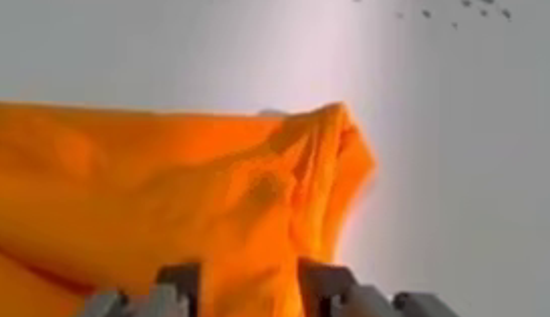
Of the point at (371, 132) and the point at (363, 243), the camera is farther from the point at (371, 132).
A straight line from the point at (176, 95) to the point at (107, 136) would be 2.0 in long.
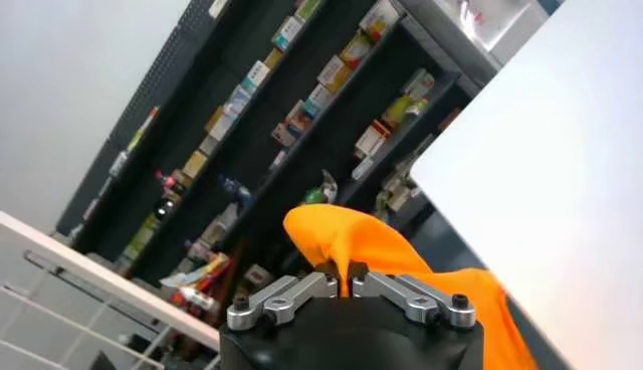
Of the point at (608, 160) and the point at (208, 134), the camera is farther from the point at (208, 134).
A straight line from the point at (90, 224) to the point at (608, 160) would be 85.9 in long.
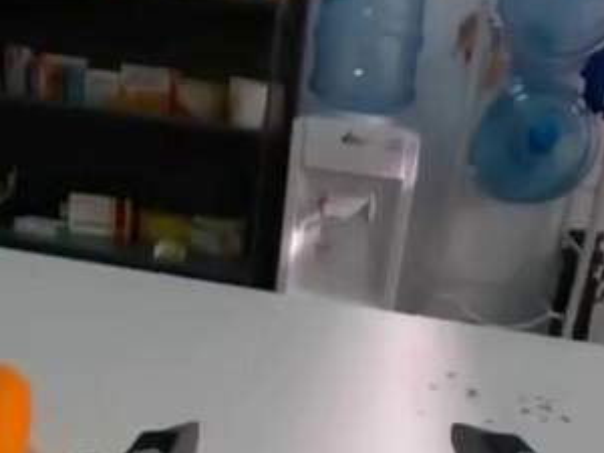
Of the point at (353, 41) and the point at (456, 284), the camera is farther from the point at (456, 284).
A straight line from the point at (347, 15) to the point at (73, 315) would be 45.5 in long.
